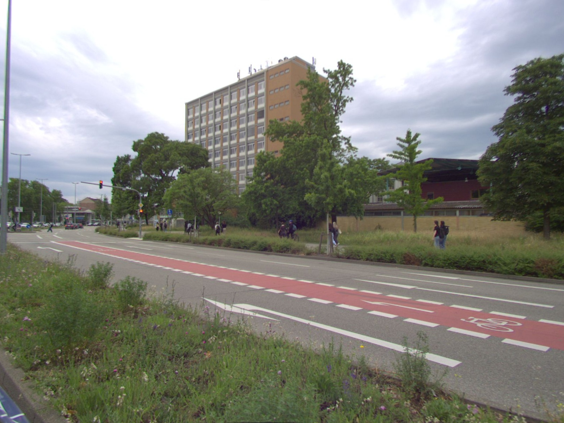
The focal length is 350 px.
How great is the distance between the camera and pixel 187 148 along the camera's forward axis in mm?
72562

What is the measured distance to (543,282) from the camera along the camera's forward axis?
36.2ft

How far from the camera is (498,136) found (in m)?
23.3

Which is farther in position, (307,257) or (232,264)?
(307,257)

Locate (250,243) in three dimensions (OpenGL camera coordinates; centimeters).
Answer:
(-198, -195, -2205)

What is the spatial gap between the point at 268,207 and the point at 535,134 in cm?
1838

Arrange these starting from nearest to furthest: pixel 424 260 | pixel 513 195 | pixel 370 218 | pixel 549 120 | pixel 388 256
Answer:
pixel 424 260 → pixel 388 256 → pixel 549 120 → pixel 513 195 → pixel 370 218

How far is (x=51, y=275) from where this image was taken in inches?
341

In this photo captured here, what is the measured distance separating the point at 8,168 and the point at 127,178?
2544 inches

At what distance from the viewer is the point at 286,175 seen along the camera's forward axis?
32.7 meters

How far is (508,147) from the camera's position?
21.0 metres

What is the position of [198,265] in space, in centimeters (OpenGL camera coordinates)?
(-328, -205, -1363)

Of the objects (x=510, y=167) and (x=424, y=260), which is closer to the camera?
(x=424, y=260)

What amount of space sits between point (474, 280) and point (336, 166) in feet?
30.5

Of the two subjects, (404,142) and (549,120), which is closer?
(549,120)

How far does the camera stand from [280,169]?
30.0m

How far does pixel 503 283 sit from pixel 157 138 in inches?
2845

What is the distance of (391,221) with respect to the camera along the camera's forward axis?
37.7 meters

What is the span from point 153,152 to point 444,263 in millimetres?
66710

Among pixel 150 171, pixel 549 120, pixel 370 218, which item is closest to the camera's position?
pixel 549 120

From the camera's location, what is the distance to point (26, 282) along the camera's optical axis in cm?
724

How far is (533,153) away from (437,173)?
41.7 meters

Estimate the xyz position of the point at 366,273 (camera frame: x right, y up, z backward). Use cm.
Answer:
(291, -208, -1230)
